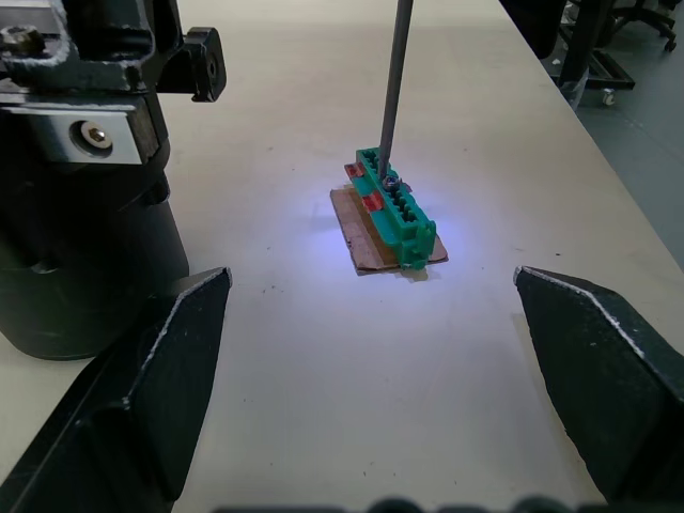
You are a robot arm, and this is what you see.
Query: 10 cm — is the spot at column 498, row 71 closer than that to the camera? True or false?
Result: false
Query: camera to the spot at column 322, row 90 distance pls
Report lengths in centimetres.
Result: I'd say 21.9 cm.
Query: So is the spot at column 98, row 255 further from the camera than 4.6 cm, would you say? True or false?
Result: true
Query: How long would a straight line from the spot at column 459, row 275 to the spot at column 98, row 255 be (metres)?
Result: About 0.092 m, straight-line.
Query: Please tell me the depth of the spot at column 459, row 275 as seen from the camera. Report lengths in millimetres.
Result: 123 mm from the camera.
